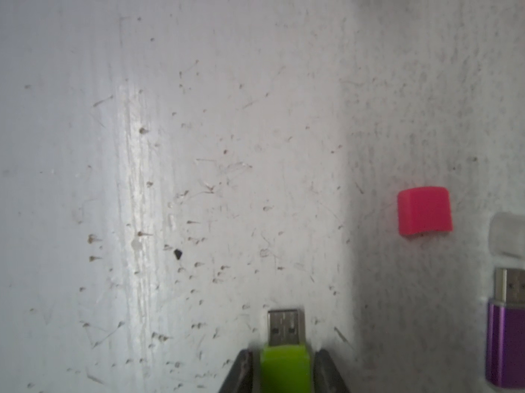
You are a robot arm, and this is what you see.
how much distance between gripper fingers and the purple drive @ (510, 344)
Report lengths in millimeters. Roughly is fine. Reply in plain English. Looks like 90 mm.
how much distance between gripper fingers and the pink cap @ (425, 211)
Report lengths in millimeters. Roughly is fine. Reply in plain English. Looks like 77 mm.
how much distance between gripper fingers and the green usb drive @ (286, 385)
Report lengths in millimeters. Roughly is fine. Reply in plain English. Looks like 7 mm.
